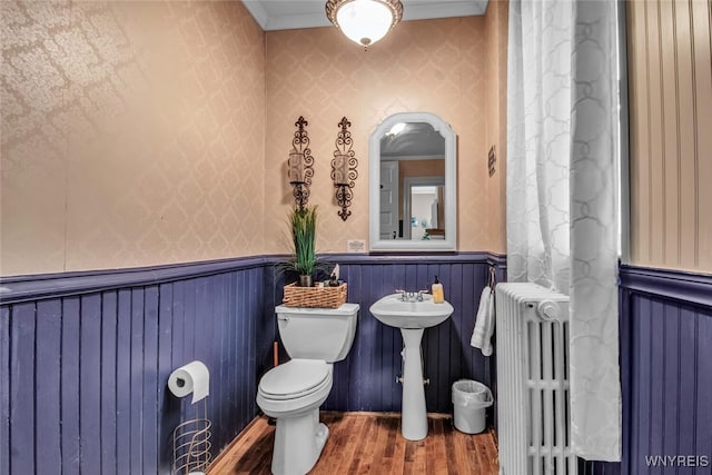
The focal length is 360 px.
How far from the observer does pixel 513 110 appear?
1.78 metres

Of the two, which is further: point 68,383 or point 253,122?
point 253,122

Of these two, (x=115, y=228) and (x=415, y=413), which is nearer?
(x=115, y=228)

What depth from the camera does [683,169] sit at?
759 mm

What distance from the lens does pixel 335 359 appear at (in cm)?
220

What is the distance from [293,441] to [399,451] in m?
0.63

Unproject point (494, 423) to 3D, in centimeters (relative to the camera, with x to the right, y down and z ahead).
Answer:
(83, 112, 216)

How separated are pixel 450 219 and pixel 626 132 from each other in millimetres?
1490

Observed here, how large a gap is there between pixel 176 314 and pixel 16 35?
3.69 ft

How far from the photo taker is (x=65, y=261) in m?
1.16

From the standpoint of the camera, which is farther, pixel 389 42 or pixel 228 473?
pixel 389 42

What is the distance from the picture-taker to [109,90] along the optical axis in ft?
4.34

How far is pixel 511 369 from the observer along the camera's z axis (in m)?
1.41

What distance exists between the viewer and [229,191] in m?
2.17

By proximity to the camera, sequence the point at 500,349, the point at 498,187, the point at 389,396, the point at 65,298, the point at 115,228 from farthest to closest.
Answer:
1. the point at 389,396
2. the point at 498,187
3. the point at 500,349
4. the point at 115,228
5. the point at 65,298

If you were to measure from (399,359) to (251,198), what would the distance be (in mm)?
1500

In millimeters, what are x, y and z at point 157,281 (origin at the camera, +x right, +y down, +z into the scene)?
(-839, 188, 1512)

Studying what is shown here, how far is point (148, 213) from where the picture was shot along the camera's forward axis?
153 cm

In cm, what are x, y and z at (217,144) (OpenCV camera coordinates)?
(-79, -53, 204)

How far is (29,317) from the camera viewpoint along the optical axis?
1032 mm

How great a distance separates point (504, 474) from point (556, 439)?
0.44 meters

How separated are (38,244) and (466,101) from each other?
238cm

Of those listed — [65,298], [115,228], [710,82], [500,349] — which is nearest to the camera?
[710,82]
